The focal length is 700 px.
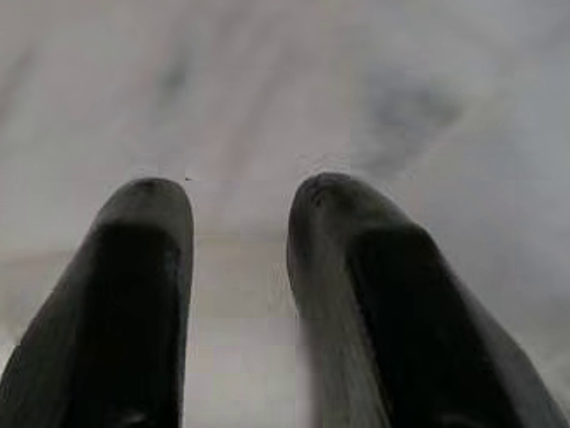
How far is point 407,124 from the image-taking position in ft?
2.143

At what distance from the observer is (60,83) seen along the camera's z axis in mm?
707

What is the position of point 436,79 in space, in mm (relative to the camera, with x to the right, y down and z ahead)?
(141, -126, 671)

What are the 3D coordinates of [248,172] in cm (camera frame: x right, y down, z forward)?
(-3.5, -3.8, 65.1)

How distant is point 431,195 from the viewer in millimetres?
649

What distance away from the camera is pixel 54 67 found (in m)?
0.708

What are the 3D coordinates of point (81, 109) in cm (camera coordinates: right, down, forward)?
(-21.2, -10.8, 70.3)

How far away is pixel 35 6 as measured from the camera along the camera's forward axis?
71.0 centimetres

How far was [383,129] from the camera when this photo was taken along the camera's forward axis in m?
0.648

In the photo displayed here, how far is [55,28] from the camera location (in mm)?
710

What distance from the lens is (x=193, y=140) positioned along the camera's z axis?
0.671 m

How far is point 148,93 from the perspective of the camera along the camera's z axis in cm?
69.1
